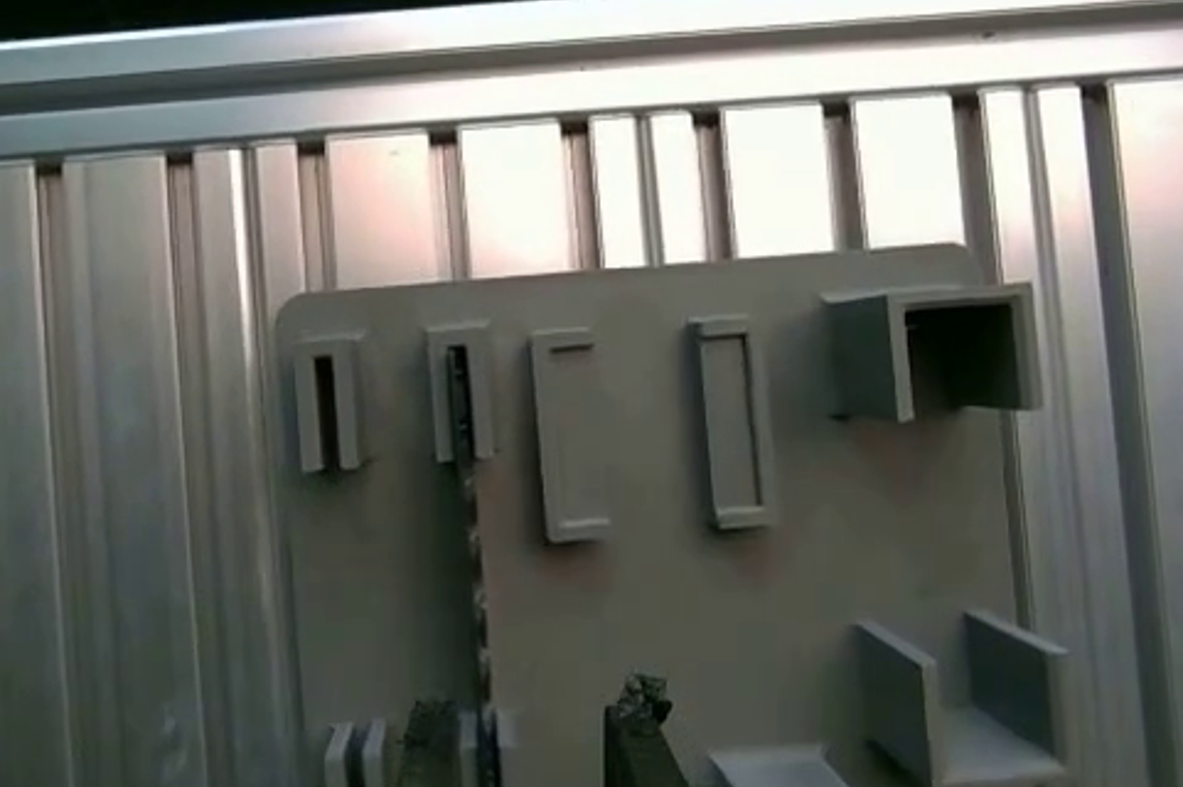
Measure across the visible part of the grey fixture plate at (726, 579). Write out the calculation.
True span ≈ 20.8 cm
Edge pixels: (299, 608), (1010, 554)
Apparent span = √((1010 - 299)² + (608 - 554)²) = 713 px
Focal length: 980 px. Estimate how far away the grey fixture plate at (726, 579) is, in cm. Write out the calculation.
Depth = focal length · true span / apparent span = 980 · 20.8 / 713 = 28.6 cm
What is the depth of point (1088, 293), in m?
0.29
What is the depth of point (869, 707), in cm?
27.6
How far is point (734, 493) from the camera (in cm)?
27.3
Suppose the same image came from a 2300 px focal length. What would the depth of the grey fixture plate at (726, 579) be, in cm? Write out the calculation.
Depth = focal length · true span / apparent span = 2300 · 20.8 / 713 = 67.1 cm
